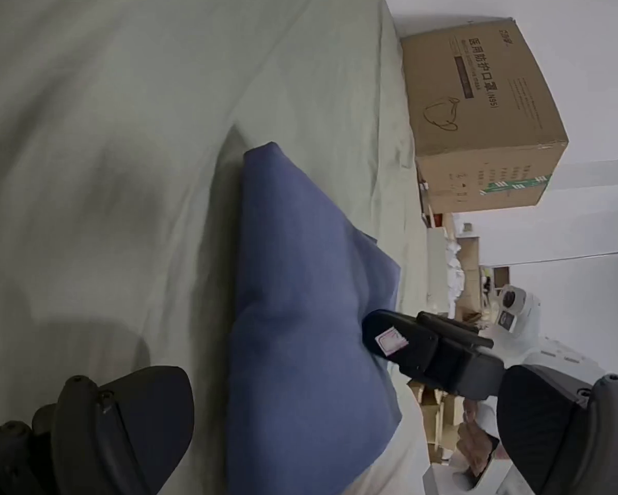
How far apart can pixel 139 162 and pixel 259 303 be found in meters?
0.080

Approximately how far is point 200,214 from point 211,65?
0.083 meters

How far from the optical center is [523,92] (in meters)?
0.674

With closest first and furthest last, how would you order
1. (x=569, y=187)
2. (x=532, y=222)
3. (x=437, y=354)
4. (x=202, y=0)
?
(x=202, y=0), (x=437, y=354), (x=569, y=187), (x=532, y=222)

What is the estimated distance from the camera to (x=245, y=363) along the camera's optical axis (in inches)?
4.95

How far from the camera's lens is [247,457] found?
112mm

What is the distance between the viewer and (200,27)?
125 millimetres

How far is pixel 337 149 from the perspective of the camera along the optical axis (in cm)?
28.1

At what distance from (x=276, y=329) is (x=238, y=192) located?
75 mm

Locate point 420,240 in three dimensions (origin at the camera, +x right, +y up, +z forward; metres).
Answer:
(0.297, 0.018, 0.748)

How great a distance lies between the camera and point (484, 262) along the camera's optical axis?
2.549m

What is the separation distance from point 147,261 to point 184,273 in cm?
1.9

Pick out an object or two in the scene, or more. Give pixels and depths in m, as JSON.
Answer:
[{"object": "cardboard box", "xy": [477, 117], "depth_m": 0.741}]

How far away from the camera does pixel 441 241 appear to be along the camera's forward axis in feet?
2.882

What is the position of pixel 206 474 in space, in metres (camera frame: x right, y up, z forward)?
(-0.053, -0.109, 0.111)

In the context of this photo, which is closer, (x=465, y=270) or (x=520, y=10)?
(x=520, y=10)

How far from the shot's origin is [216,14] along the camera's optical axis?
0.133 m

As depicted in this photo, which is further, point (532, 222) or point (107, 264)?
point (532, 222)
